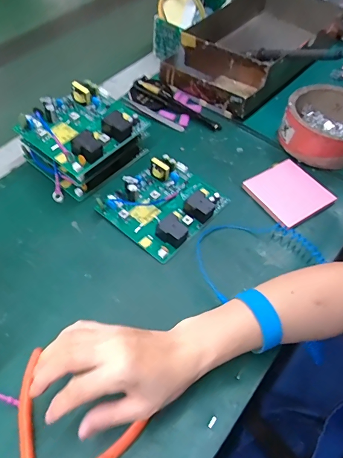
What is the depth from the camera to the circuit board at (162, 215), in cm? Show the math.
Edges: (123, 176), (194, 233)
True span across the view ≈ 11.4 cm
Span in pixels = √((194 - 123)² + (233 - 176)²) = 91 px
Focal length ≈ 370 px
Depth = focal length × true span / span in pixels = 370 × 11.4 / 91 = 46.4 cm
